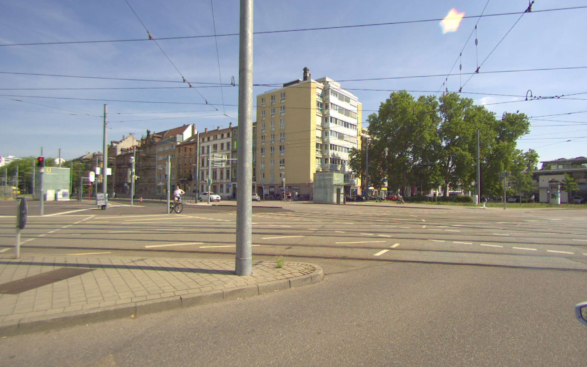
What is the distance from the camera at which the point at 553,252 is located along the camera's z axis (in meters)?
7.19

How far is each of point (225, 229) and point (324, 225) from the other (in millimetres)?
3912

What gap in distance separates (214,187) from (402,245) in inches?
2968

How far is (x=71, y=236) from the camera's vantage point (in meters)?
8.71

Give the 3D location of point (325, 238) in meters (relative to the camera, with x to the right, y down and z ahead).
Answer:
(0.94, 1.52, 8.72)

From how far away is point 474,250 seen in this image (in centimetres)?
748

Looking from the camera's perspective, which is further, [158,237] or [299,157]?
[299,157]

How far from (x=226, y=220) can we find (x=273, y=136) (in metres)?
52.3

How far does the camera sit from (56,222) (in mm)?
12534

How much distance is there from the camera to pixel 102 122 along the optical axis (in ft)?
75.6

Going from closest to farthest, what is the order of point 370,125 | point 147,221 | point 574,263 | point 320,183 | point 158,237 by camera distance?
point 574,263
point 158,237
point 147,221
point 320,183
point 370,125

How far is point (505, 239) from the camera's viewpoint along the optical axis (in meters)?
9.03

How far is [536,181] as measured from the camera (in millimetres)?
73153

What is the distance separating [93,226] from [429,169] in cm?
5356

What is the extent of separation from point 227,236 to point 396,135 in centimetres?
4960

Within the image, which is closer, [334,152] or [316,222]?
[316,222]

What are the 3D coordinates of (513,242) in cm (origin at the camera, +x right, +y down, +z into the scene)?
(629, 163, 857)

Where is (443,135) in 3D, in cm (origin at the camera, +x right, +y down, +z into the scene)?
(2619, -795, 5243)

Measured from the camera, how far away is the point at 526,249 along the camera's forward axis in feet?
24.6

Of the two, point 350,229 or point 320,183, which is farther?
point 320,183

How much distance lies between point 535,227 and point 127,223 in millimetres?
16680

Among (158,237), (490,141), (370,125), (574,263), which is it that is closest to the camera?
(574,263)

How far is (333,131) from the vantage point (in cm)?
6419
